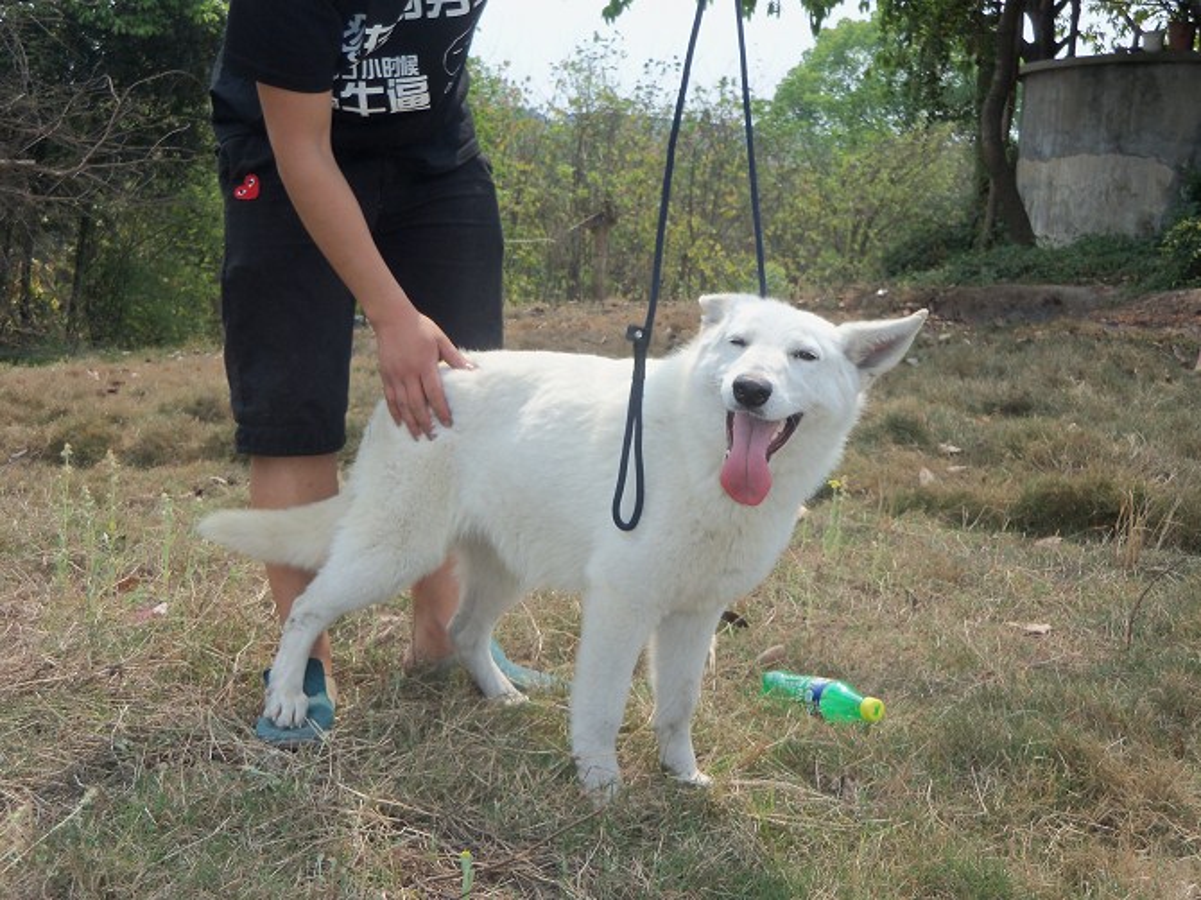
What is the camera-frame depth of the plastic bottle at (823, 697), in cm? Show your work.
Opposite edges: (766, 672), (879, 721)
Physical span across the view ≈ 31.8 cm
Apparent span = sqrt((879 - 766)^2 + (721 - 672)^2) = 123 px
Focal length ≈ 1220 px
Distance from the camera = focal length * physical span / apparent span = 1220 * 31.8 / 123 = 315.4 cm
